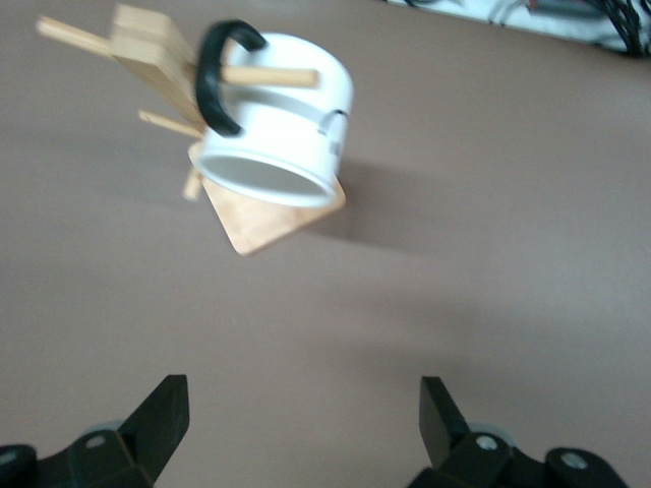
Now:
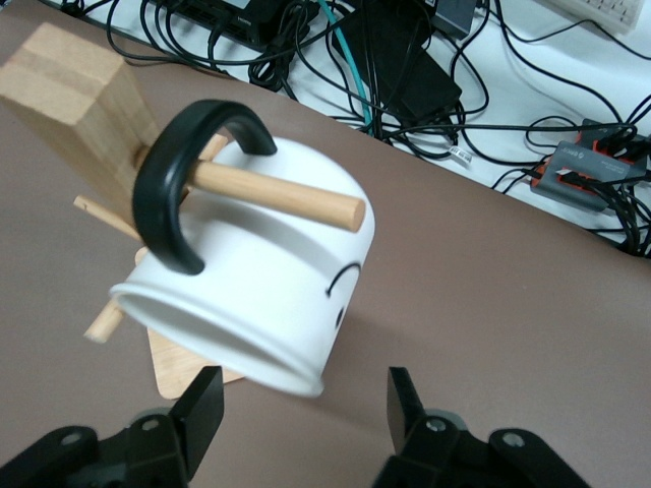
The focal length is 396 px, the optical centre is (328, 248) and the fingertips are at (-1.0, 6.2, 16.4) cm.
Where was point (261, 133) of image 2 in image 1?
[255, 37]
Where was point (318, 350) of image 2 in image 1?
[325, 170]
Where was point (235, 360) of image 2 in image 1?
[277, 196]
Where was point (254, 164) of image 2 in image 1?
[255, 57]
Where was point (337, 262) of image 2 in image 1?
[320, 112]
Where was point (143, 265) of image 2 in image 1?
[210, 137]
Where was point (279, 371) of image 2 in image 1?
[308, 195]
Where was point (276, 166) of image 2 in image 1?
[268, 55]
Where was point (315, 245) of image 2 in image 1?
[303, 104]
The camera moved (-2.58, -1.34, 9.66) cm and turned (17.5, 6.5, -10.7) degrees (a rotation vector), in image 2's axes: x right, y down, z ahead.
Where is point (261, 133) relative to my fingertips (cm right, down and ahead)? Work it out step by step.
Match in image 1: (255, 37)
Lens distortion: small, but the point shifts too little to triangulate reliably
Estimated depth ~ 14.8 cm
Right of the camera = (x - centre x) * depth / focal length = (261 - 328) * 14.8 / 396 = -2.5 cm
Down from the camera = (y - centre y) * depth / focal length = (133 - 248) * 14.8 / 396 = -4.3 cm
From the fingertips = (right, down, depth) - fingertips = (-2.5, -4.3, 14.8) - (-1.0, 6.2, 16.4) = (-1.5, -10.5, -1.6) cm
Between the fingers? no
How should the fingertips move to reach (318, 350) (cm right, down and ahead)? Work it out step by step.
Match in image 1: (325, 170)
Lens distortion: small
With the camera's turn undone = (325, 170) rotated by (-17.5, -6.5, 10.7) degrees = (283, 288)
Shift in y = 288 - 350 = -62 px
Pixels from centre = 288 - 248 = 40 px
Depth = (focal length * move down - pixels from centre * move ahead) / shift = (396 * (-1.34) - 40 * 9.66) / (-62) = (-530.64 - 386.4) / (-62) = -917.04 / (-62) = 14.8 cm
Right of the camera = (x - centre x) * depth / focal length = (318 - 328) * 14.8 / 396 = -0.4 cm
Down from the camera = (y - centre y) * depth / focal length = (350 - 248) * 14.8 / 396 = 3.8 cm
From the fingertips = (right, down, depth) - fingertips = (-0.4, 3.8, 14.8) - (-1.0, 6.2, 16.4) = (0.6, -2.4, -1.6) cm
Between the fingers? no
